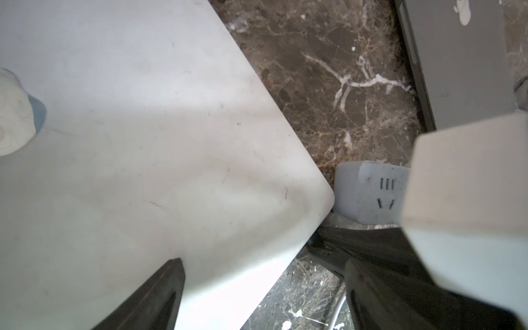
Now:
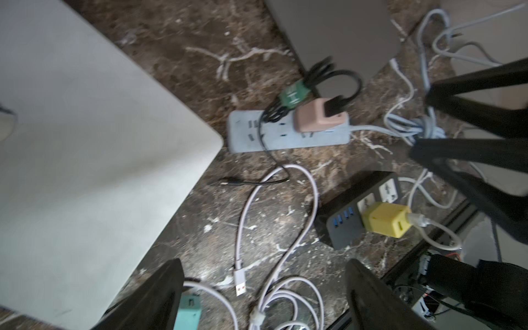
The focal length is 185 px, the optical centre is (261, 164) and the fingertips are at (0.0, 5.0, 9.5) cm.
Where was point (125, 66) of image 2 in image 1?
[234, 61]
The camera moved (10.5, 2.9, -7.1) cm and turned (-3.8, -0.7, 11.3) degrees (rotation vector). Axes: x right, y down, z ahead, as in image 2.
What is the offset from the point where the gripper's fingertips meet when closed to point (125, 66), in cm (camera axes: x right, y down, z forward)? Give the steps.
In image 1: (234, 61)
Lens distortion: small
Without the rotation = (234, 61) rotated by (3.8, 0.7, -11.3) degrees = (214, 52)
Shift in x = 214 - 125 = 89 px
Pixels from centre = 214 - 261 = -47 px
Depth = (focal length · move right - pixels from centre · move ahead) / shift = (185 · 10.5 - (-47) · (-7.1)) / 89 = (1942.5 - 333.7) / 89 = 1608.8 / 89 = 18.1 cm
Right of the camera ≈ -13.3 cm
Down from the camera ≈ -9.0 cm
Offset = (right, down, depth) - fingertips = (-13.3, -9.0, 18.1) - (0.0, 5.0, 9.5) = (-13.3, -14.0, 8.6) cm
Would closing now pinch that exact spot? no
